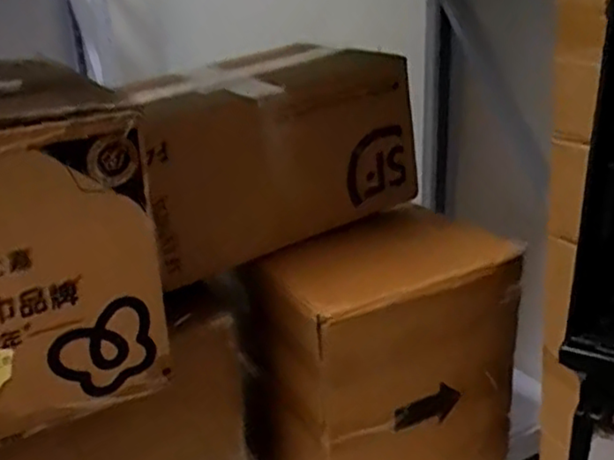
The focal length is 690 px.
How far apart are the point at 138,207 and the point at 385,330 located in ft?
1.112

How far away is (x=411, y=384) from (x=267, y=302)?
0.230m

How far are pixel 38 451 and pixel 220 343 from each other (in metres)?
0.233

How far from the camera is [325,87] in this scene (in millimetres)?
886

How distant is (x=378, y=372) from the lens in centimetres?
85.4

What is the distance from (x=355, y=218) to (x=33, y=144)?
48.3 centimetres

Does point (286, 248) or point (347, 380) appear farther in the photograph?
point (286, 248)

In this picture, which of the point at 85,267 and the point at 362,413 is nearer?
the point at 85,267

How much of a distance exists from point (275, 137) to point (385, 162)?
0.174m

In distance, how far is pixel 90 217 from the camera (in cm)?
63.4

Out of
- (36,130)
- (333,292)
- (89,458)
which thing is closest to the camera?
(36,130)

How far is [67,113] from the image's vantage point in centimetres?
58.6

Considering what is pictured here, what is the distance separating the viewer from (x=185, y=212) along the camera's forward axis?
830 millimetres

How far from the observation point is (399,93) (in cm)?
93.5

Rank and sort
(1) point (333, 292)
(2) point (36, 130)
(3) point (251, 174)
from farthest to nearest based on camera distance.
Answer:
(1) point (333, 292)
(3) point (251, 174)
(2) point (36, 130)

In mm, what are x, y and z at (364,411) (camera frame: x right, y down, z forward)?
(72, 227, 868)

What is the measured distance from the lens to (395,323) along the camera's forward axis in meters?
0.834

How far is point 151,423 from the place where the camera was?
80.6 cm

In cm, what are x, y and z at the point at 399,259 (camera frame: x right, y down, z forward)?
(13.2, 4.2, 99.4)

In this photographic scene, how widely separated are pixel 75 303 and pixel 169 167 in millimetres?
214

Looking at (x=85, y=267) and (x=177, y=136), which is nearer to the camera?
(x=85, y=267)

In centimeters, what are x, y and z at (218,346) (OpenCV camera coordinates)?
(-10.7, 14.2, 83.8)

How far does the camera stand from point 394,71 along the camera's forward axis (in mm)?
925
